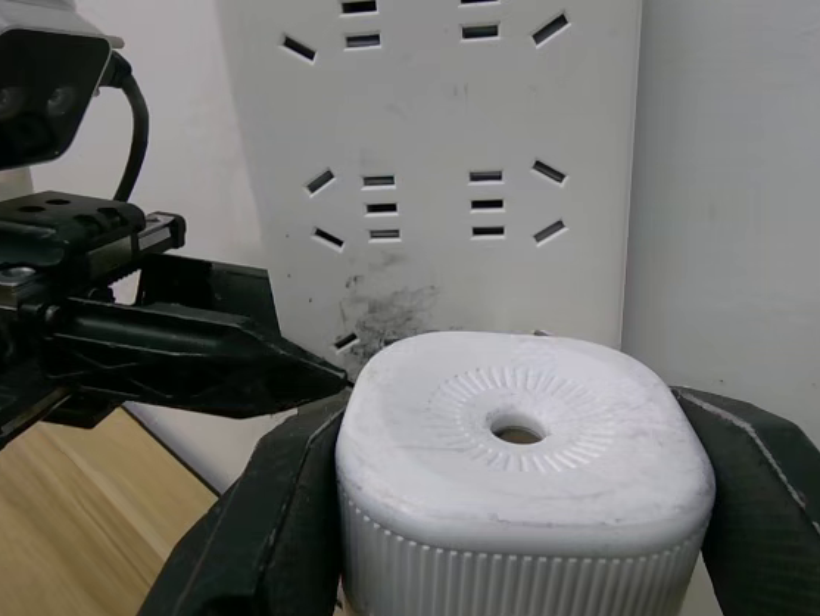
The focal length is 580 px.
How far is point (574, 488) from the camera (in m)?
0.073
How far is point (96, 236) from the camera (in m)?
0.153
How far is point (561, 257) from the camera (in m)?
0.121
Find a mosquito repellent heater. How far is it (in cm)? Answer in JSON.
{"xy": [520, 509], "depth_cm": 6.9}
